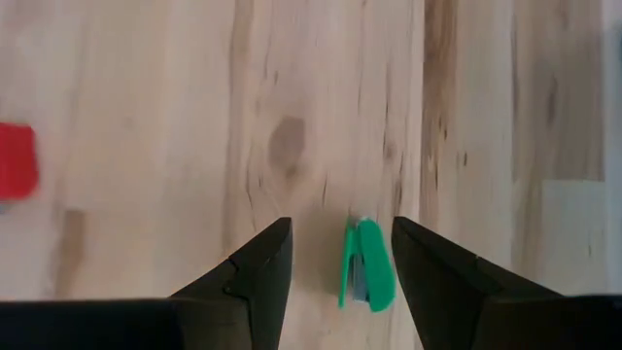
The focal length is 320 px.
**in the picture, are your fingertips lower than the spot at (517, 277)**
No.

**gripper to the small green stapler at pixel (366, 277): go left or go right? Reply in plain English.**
To center on the small green stapler at pixel (366, 277), the arm must translate right.

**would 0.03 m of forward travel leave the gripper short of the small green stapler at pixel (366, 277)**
no

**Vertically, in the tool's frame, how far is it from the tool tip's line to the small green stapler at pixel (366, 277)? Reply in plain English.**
In the end effector frame, the vertical misalignment between the approach axis and the small green stapler at pixel (366, 277) is 0.033 m down.

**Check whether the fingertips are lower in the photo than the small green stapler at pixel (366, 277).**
No.

